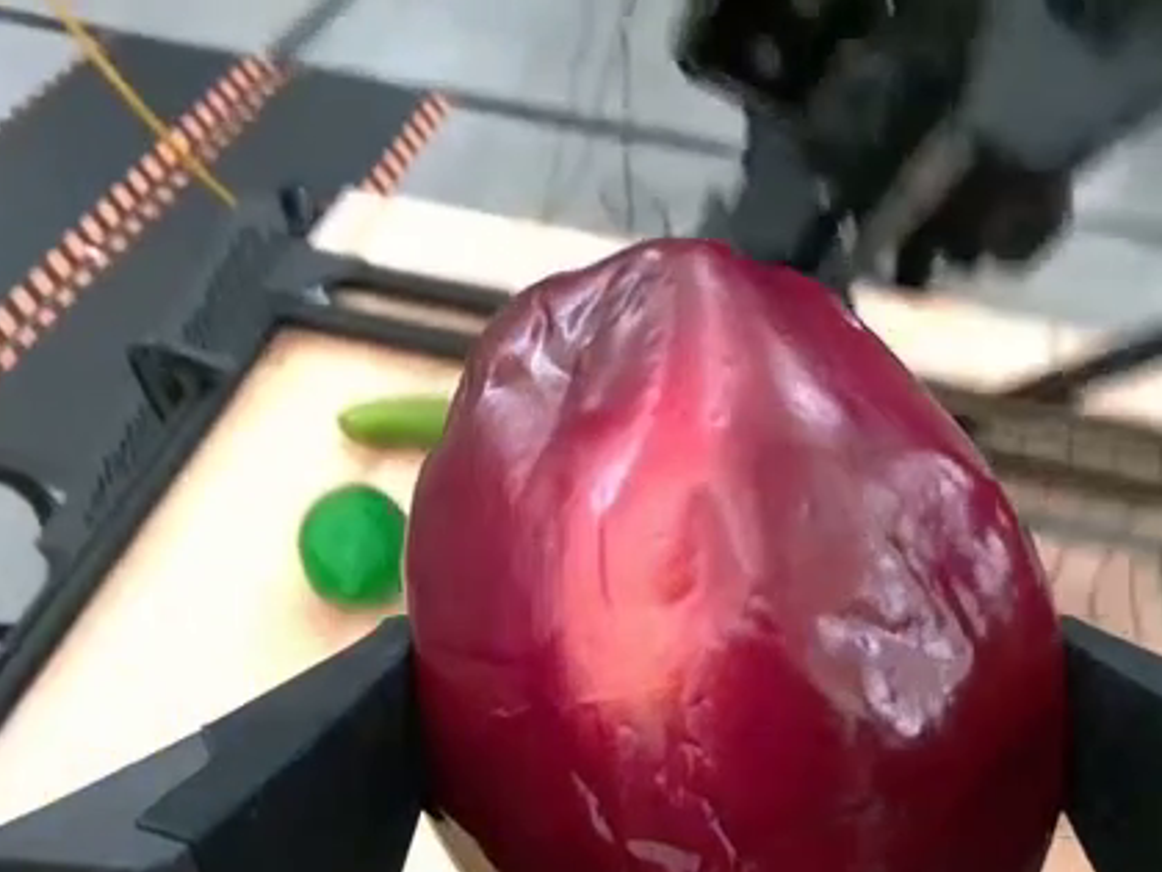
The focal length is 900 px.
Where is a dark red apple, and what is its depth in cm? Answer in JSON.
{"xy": [737, 629], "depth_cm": 7.5}
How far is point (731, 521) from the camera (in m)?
0.078
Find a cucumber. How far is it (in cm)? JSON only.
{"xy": [399, 422], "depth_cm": 62.1}
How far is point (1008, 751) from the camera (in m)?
0.083
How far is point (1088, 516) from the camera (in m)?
0.642
